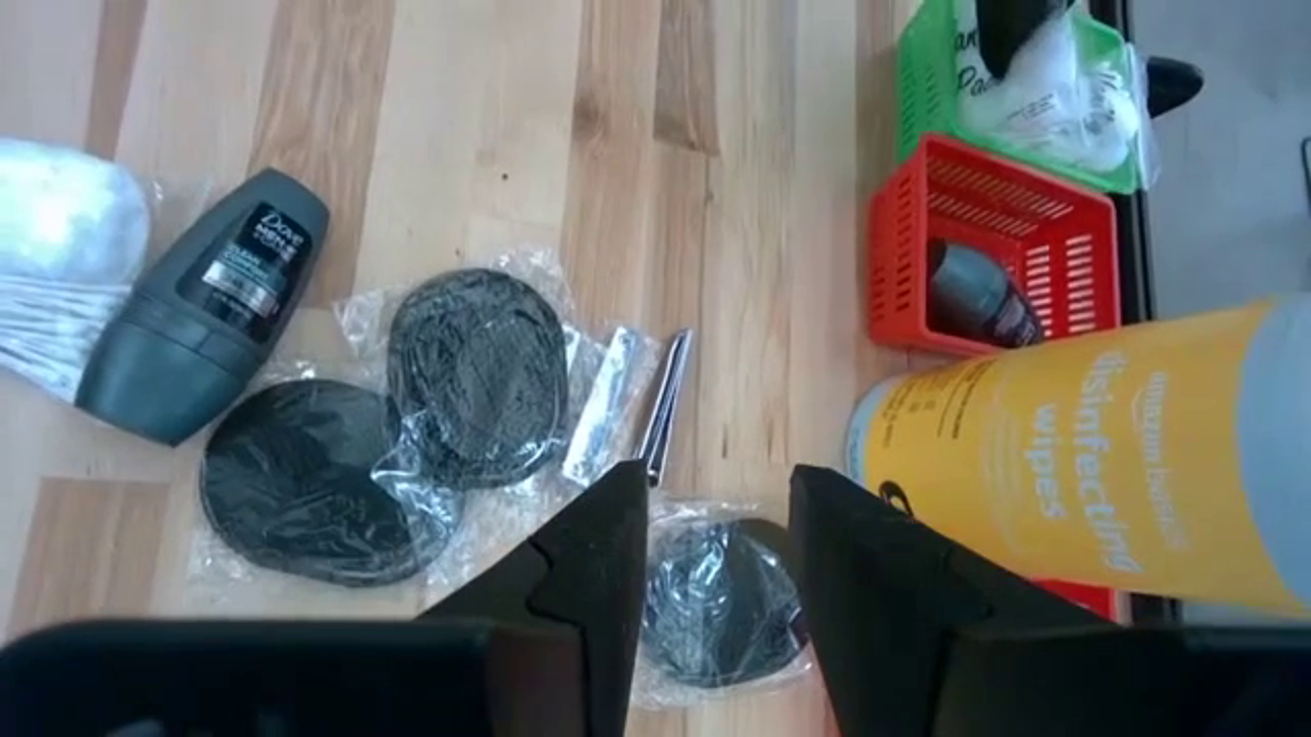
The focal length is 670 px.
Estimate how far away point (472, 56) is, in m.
0.32
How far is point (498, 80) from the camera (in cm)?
32.0
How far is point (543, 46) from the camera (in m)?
0.33
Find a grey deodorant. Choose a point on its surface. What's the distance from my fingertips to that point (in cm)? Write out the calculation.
Where the fingertips would meet: pixel (723, 486), depth: about 10.9 cm
Grey deodorant: pixel (207, 297), depth: about 22.4 cm
Forward = object depth - fingertip depth = 22.4 - 10.9 = 11.5 cm
Right of the fingertips: about -16.4 cm
Down from the fingertips: about -4.4 cm
Straight-line distance = sqrt(forward^2 + right^2 + down^2) = sqrt(11.5^2 + (-16.4)^2 + (-4.4)^2) = 20.5 cm
